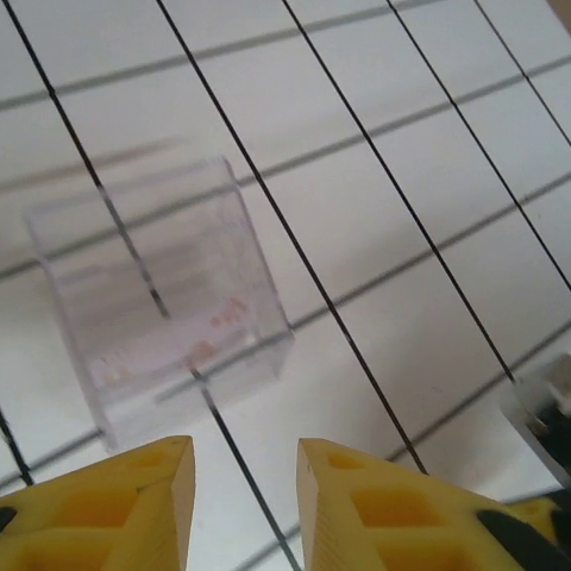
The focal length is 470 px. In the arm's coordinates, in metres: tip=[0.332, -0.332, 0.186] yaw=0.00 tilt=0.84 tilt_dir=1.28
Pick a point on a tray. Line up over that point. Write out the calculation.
Tray: at (164, 321)
Spot straight below the gripper: (144, 453)
Offset right in the image ≈ 0.006 m
Offset up in the image ≈ 0.072 m
Image right, in the arm's axes = (cos(yaw), sin(yaw)) = (cos(0.00), sin(0.00)) = (1.000, 0.000)
Image up, in the arm's axes = (-sin(yaw), cos(yaw)) = (0.000, 1.000)
Move = offset right · image right + offset up · image up = 0.006 · (1.000, 0.000) + 0.072 · (0.000, 1.000) = (0.006, 0.072) m
Goal = tip + move = (0.332, -0.332) + (0.006, 0.072) = (0.338, -0.260) m
Length of the move = √(0.006² + 0.072²) = 0.072 m
Lined up before the move (within 0.02 m)? 0.072 ≥ 0.02, so no
